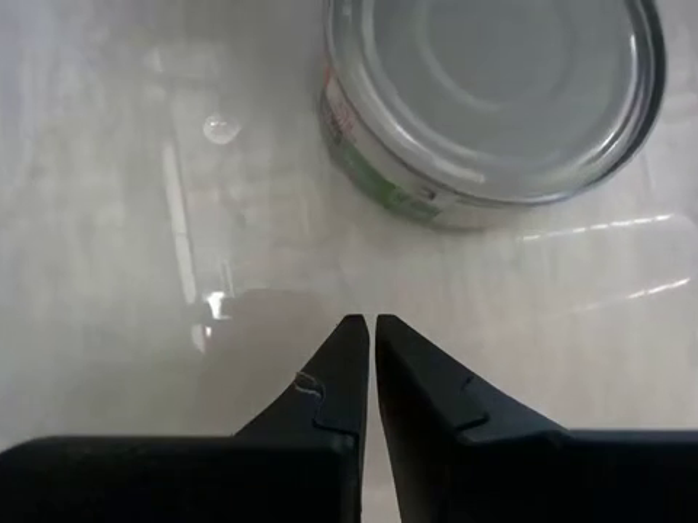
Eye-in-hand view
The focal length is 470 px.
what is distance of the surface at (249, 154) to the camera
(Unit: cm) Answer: That's 13.7 centimetres.
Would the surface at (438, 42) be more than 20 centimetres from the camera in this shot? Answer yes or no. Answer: No
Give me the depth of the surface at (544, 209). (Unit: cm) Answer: 14.8 centimetres from the camera.
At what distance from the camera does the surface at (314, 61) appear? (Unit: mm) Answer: Estimated at 145 millimetres.
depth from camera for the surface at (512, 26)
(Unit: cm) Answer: Depth: 11.1 centimetres.
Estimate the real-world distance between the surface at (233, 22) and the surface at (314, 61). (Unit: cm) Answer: 2.7 centimetres
